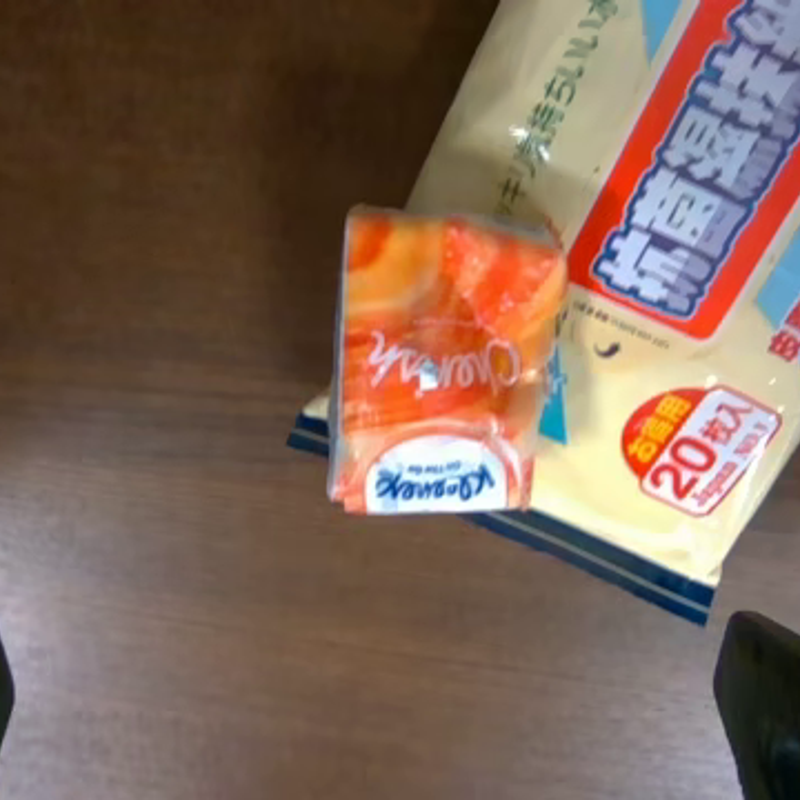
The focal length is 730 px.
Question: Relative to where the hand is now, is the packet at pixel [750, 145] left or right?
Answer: right

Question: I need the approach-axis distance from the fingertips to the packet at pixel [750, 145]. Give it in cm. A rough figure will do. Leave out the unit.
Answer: 11

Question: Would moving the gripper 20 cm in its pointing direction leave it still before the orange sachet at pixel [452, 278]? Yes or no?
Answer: No.

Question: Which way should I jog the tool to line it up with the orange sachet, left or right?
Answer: right

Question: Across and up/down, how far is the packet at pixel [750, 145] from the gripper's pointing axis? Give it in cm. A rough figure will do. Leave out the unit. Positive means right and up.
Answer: 9, 5

